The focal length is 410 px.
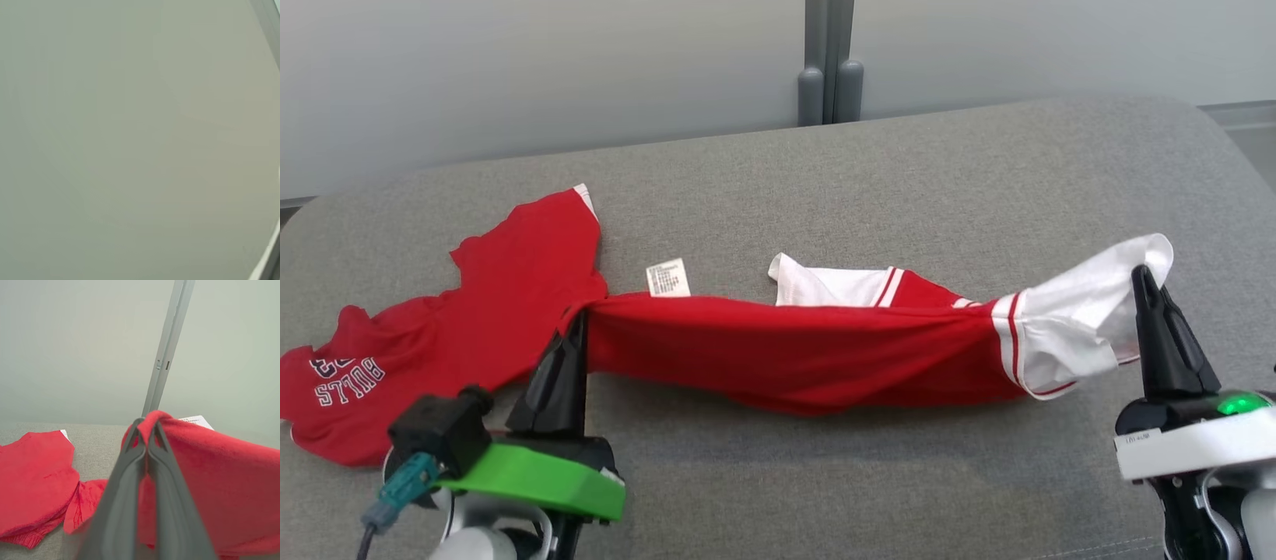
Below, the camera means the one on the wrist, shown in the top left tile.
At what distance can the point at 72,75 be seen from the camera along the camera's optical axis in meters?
0.913

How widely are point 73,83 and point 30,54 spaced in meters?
0.099

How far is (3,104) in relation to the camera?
1004 millimetres

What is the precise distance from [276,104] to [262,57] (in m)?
0.085

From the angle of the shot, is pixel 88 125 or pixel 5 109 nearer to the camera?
pixel 88 125

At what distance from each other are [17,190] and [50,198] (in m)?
0.079

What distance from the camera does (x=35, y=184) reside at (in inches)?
40.37

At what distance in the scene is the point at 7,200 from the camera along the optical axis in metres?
1.072

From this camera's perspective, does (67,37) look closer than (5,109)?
Yes

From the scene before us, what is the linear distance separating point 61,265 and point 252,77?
640 millimetres

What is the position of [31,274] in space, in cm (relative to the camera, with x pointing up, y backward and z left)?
(-32.8, -110.6, 25.4)

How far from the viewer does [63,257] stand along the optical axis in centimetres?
104.9

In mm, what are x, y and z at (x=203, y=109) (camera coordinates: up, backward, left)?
(60, -805, -117)

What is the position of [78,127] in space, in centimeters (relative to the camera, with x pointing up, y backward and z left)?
(2.2, -93.7, 11.4)

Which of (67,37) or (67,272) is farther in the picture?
(67,272)

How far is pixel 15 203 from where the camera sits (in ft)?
3.487

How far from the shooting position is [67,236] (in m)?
1.025

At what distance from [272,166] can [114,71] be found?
1.157 feet

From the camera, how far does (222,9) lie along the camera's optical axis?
74.6 centimetres

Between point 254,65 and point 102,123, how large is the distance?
332 millimetres

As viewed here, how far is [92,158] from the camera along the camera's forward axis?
943 millimetres
